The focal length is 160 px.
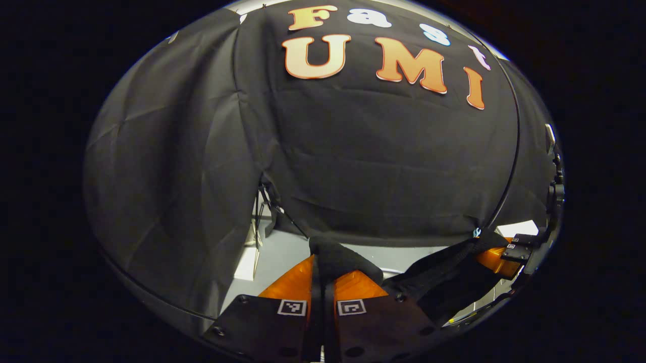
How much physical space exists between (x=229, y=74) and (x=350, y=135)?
77.4cm

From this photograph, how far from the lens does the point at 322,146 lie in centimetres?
83.5

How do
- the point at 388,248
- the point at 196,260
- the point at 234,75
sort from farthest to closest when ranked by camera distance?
the point at 388,248
the point at 234,75
the point at 196,260

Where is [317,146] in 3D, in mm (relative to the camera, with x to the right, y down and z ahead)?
(-25, -225, 837)

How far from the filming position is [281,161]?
0.91 meters

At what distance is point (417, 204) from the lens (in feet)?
2.73

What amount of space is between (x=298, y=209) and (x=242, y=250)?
51.5 centimetres

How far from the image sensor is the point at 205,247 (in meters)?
0.59

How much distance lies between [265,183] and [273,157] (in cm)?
19.7

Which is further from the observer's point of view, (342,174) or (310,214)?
(310,214)

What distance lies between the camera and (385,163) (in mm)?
807

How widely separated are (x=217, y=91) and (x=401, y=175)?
3.502 feet

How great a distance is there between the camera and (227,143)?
0.69 metres

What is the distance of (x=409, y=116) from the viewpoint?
2.110 feet

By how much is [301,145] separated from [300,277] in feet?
2.68

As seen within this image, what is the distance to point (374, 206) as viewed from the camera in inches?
36.92

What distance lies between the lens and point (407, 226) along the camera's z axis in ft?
3.04

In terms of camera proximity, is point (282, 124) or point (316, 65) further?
point (282, 124)

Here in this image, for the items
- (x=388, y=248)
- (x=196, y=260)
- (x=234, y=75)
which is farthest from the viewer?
(x=388, y=248)

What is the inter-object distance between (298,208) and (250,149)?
21.21 inches

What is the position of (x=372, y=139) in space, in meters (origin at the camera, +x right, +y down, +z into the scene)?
(0.258, -0.255, 0.771)

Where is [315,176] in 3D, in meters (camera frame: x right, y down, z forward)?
(-0.039, -0.046, 0.932)

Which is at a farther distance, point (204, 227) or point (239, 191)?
point (239, 191)
